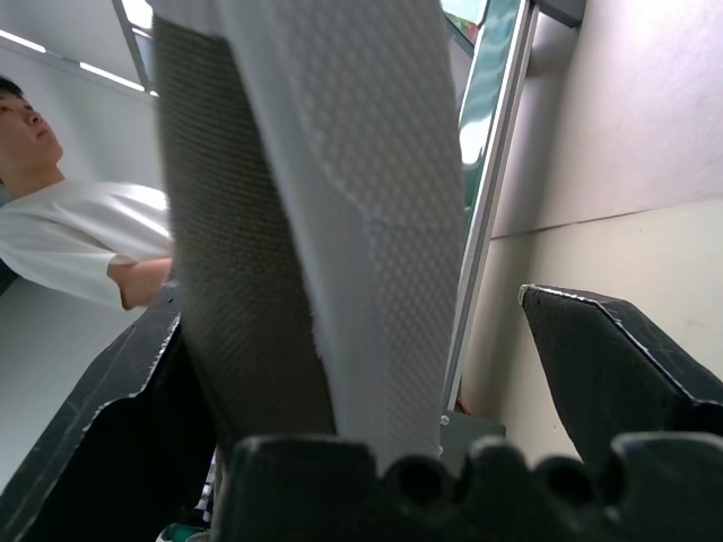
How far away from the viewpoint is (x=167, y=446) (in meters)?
0.061

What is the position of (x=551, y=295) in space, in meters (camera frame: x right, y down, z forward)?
(0.040, 0.005, 0.091)

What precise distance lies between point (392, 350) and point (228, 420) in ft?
0.089

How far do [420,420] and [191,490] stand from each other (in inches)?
1.43

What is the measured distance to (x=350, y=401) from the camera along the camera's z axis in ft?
0.211

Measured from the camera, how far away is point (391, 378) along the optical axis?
64 mm

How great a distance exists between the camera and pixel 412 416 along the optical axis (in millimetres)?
69

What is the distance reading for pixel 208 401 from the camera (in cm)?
6.7

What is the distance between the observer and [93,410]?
5.5cm

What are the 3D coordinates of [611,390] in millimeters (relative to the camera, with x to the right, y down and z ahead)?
(41, 19, 72)

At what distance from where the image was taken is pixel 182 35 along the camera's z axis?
0.052 m

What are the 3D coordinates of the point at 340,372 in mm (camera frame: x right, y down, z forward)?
(-2, 14, 62)

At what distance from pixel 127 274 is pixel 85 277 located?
0.078m

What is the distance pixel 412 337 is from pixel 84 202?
1019mm

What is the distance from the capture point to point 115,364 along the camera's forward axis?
0.199 feet

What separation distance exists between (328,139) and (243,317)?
1.04 inches

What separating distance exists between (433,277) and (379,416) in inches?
0.91

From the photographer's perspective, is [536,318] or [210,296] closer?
[210,296]

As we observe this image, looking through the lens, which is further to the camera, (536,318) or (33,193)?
(33,193)

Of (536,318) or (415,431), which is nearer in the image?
(415,431)

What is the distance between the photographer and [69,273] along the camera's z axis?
839 mm

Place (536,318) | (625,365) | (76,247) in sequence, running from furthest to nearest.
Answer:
(76,247) → (536,318) → (625,365)

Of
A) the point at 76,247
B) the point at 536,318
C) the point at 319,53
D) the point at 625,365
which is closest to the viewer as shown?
the point at 319,53
